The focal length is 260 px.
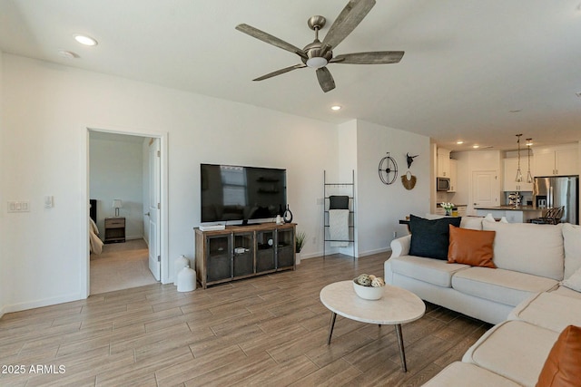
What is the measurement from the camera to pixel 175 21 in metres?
2.19

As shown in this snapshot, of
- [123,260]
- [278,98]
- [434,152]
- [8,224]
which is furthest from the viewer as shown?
[434,152]

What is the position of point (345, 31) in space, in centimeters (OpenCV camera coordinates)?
(39, -114, 182)

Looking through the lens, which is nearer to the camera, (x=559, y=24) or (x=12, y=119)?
(x=559, y=24)

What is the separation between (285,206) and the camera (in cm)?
434

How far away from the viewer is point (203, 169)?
361 centimetres

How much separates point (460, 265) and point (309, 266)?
7.60ft

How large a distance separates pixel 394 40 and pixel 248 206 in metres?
2.76

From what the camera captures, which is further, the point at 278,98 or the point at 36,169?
the point at 278,98

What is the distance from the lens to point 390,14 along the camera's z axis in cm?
207

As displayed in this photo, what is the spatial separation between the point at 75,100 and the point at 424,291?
4523 millimetres

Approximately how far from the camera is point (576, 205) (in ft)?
22.0

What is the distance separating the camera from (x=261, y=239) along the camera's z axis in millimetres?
3930

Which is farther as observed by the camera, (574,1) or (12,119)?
(12,119)

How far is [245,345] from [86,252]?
2352 millimetres

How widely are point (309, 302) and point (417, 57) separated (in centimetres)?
294

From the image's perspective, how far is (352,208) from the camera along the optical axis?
5.17 m

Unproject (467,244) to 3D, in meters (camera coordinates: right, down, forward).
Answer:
(1.89, 0.54, 2.75)

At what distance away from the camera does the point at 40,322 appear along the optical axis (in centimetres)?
252

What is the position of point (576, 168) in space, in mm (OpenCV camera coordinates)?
(7633, -680, 6922)

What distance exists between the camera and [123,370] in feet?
6.06

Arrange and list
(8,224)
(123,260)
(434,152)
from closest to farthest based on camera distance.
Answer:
1. (8,224)
2. (123,260)
3. (434,152)

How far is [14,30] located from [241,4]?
212cm
